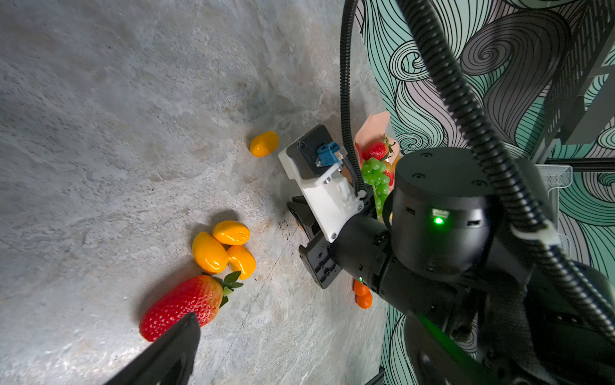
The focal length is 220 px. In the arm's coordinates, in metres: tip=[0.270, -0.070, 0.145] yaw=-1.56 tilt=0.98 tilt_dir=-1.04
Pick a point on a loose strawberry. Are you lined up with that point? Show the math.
Loose strawberry: pixel (181, 305)
Where the gripper would land if it went straight down: (166, 259)
Gap right in the image ≈ 0.001 m
Gap up in the image ≈ -0.028 m
Image right, in the arm's axes = (cos(yaw), sin(yaw)) = (cos(-1.56), sin(-1.56)) = (0.011, -1.000)
Image up, in the arm's axes = (-sin(yaw), cos(yaw)) = (1.000, 0.011)
Move = gap right * image right + gap up * image up = 0.001 * (0.011, -1.000) + (-0.028) * (1.000, 0.011) = (-0.028, -0.001) m
Goal = tip + move = (0.270, -0.070) + (-0.028, -0.001) = (0.242, -0.071) m
Distance to move = sqrt((-0.028)^2 + (-0.001)^2) = 0.028 m
Lined up (within 0.02 m)? 0.028 >= 0.02, so no
